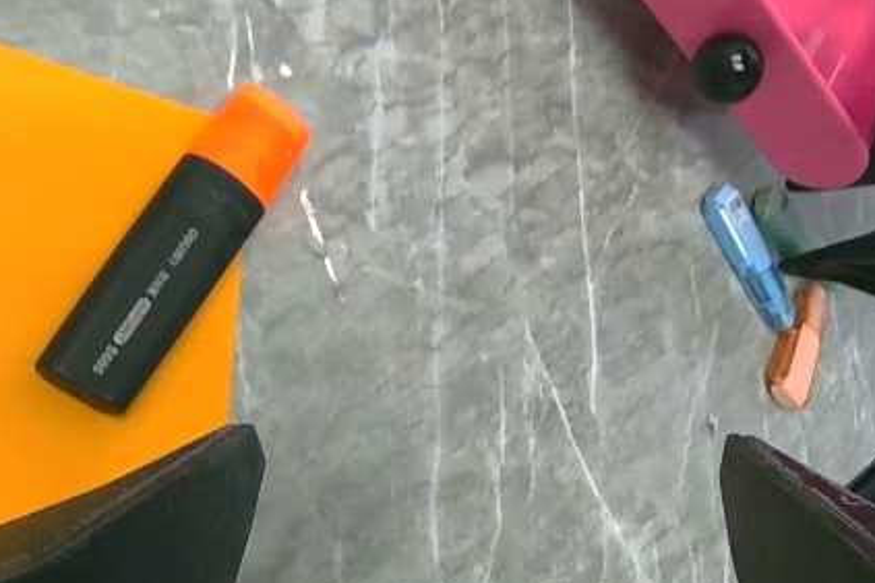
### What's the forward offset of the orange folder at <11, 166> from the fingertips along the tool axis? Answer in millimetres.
87 mm

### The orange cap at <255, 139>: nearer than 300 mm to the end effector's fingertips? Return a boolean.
True

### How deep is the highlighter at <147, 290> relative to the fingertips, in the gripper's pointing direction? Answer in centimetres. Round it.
6 cm

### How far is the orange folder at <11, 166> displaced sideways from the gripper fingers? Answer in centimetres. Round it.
Left by 13 cm

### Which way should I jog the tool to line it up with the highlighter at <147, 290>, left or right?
Left

